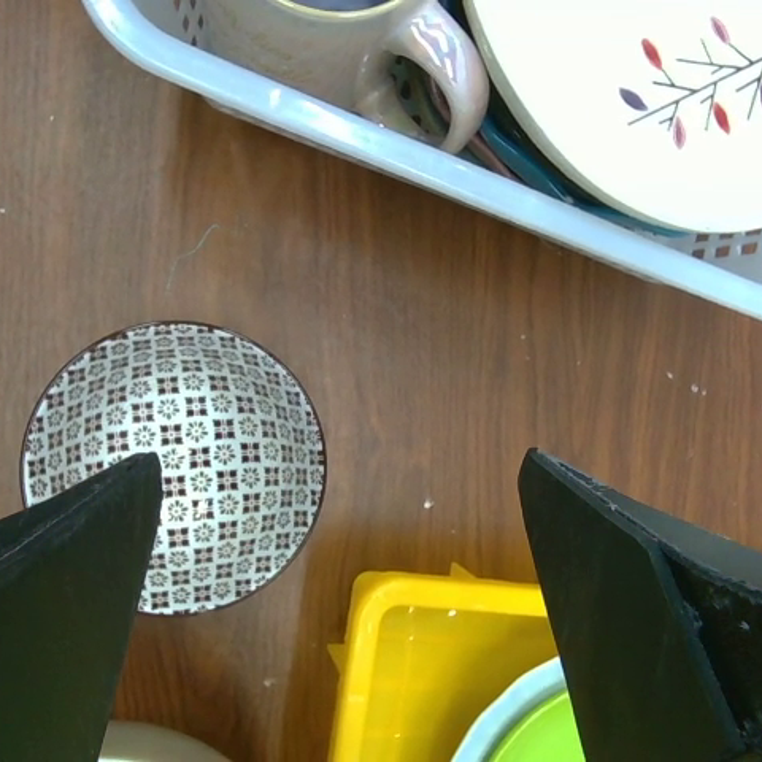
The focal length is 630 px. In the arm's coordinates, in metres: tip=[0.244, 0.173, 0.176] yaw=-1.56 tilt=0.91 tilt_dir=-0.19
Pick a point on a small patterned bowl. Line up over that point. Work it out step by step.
Small patterned bowl: at (189, 392)
Going straight down, the gripper lands at: (268, 431)
Offset right in the picture ≈ -0.035 m
Offset up in the picture ≈ 0.017 m
Picture right, in the arm's axes = (cos(yaw), sin(yaw)) = (cos(-1.56), sin(-1.56)) = (0.011, -1.000)
Picture up, in the arm's axes = (-sin(yaw), cos(yaw)) = (1.000, 0.011)
Move = offset right × picture right + offset up × picture up = -0.035 × (0.011, -1.000) + 0.017 × (1.000, 0.011) = (0.017, 0.035) m
Goal = tip + move = (0.244, 0.173) + (0.017, 0.035) = (0.261, 0.208) m
Length of the move = √(0.017² + 0.035²) = 0.039 m
Lined up already (within 0.02 m)? 0.039 ≥ 0.02, so no
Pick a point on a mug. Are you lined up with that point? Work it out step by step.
Mug: at (329, 54)
Going straight down, the gripper lands at: (268, 431)
Offset right in the picture ≈ 0.012 m
Offset up in the picture ≈ 0.135 m
Picture right, in the arm's axes = (cos(yaw), sin(yaw)) = (cos(-1.56), sin(-1.56)) = (0.011, -1.000)
Picture up, in the arm's axes = (-sin(yaw), cos(yaw)) = (1.000, 0.011)
Move = offset right × picture right + offset up × picture up = 0.012 × (0.011, -1.000) + 0.135 × (1.000, 0.011) = (0.135, -0.011) m
Goal = tip + move = (0.244, 0.173) + (0.135, -0.011) = (0.379, 0.162) m
Length of the move = √(0.135² + (-0.011)²) = 0.135 m
Lined up (within 0.02 m)? 0.135 ≥ 0.02, so no
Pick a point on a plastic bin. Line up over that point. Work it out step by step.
Plastic bin: at (435, 646)
Going straight down, the gripper lands at: (268, 431)
Offset right in the picture ≈ 0.091 m
Offset up in the picture ≈ -0.117 m
Picture right, in the arm's axes = (cos(yaw), sin(yaw)) = (cos(-1.56), sin(-1.56)) = (0.011, -1.000)
Picture up, in the arm's axes = (-sin(yaw), cos(yaw)) = (1.000, 0.011)
Move = offset right × picture right + offset up × picture up = 0.091 × (0.011, -1.000) + (-0.117) × (1.000, 0.011) = (-0.116, -0.092) m
Goal = tip + move = (0.244, 0.173) + (-0.116, -0.092) = (0.128, 0.081) m
Length of the move = √((-0.116)² + (-0.092)²) = 0.148 m
Lined up already (within 0.02 m)? 0.148 ≥ 0.02, so no
